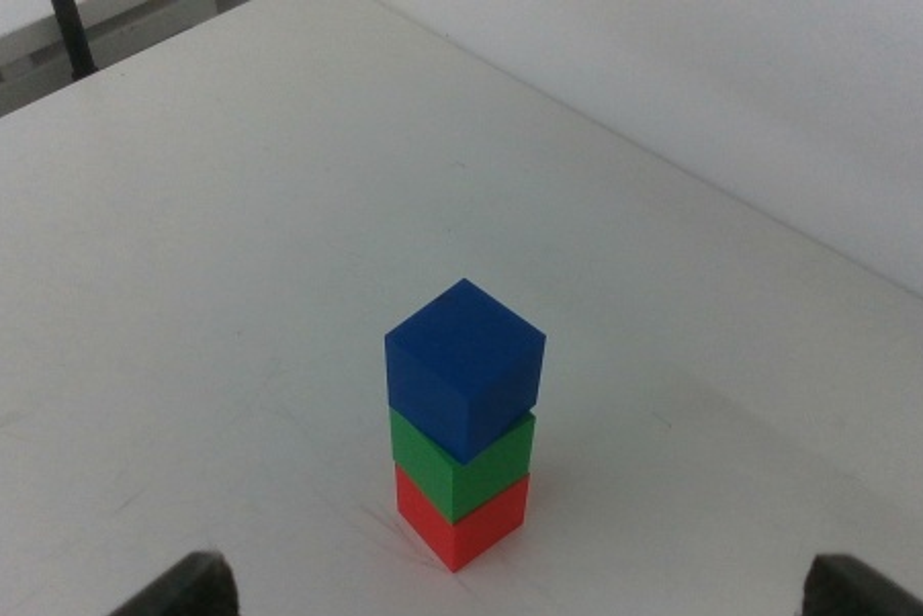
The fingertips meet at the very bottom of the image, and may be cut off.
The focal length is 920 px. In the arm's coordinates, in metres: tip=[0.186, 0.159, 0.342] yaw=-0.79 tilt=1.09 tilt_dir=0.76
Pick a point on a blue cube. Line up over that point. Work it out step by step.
Blue cube: pixel (463, 350)
Spot straight below the gripper: below the picture
Offset right in the picture ≈ -0.005 m
Offset up in the picture ≈ 0.208 m
Picture right, in the arm's axes = (cos(yaw), sin(yaw)) = (cos(-0.79), sin(-0.79)) = (0.704, -0.710)
Picture up, in the arm's axes = (-sin(yaw), cos(yaw)) = (0.710, 0.704)
Move = offset right × picture right + offset up × picture up = -0.005 × (0.704, -0.710) + 0.208 × (0.710, 0.704) = (0.144, 0.150) m
Target = tip + move = (0.186, 0.159) + (0.144, 0.150) = (0.330, 0.309) m
Distance to move = √(0.144² + 0.150²) = 0.208 m
Lined up to begin with (within 0.02 m)? 0.208 ≥ 0.02, so no
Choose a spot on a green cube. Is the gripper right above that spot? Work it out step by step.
Green cube: pixel (459, 488)
Spot straight below the gripper: below the picture
Offset right in the picture ≈ -0.004 m
Offset up in the picture ≈ 0.190 m
Picture right, in the arm's axes = (cos(yaw), sin(yaw)) = (cos(-0.79), sin(-0.79)) = (0.704, -0.710)
Picture up, in the arm's axes = (-sin(yaw), cos(yaw)) = (0.710, 0.704)
Move = offset right × picture right + offset up × picture up = -0.004 × (0.704, -0.710) + 0.190 × (0.710, 0.704) = (0.132, 0.137) m
Target = tip + move = (0.186, 0.159) + (0.132, 0.137) = (0.318, 0.296) m
Distance to move = √(0.132² + 0.137²) = 0.190 m
Lined up (within 0.02 m)? 0.190 ≥ 0.02, so no
